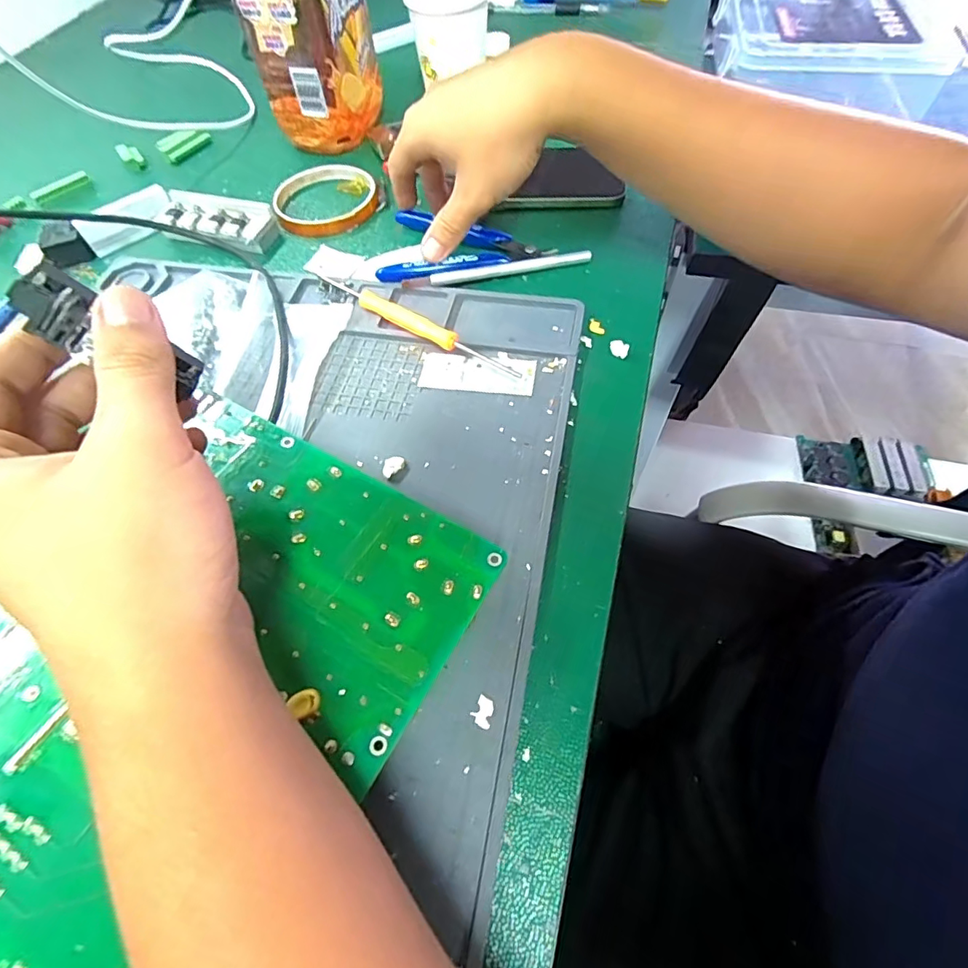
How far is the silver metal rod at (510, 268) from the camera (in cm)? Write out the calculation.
Edge pixels: (429, 282), (592, 256)
True size ≈ 11.5 cm
Size in the image = √((592 − 429)² + (282 − 256)²) = 165 px
Focal length ≈ 510 px
Depth = focal length × true size / size in the image = 510 × 11.5 / 165 = 35.5 cm
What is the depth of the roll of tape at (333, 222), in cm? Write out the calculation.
Edge pixels: (274, 214), (380, 185)
True size ≈ 8.9 cm
Size in the image = √((380 − 274)² + (214 − 185)²) = 110 px
Depth = focal length × true size / size in the image = 510 × 8.9 / 110 = 41.3 cm
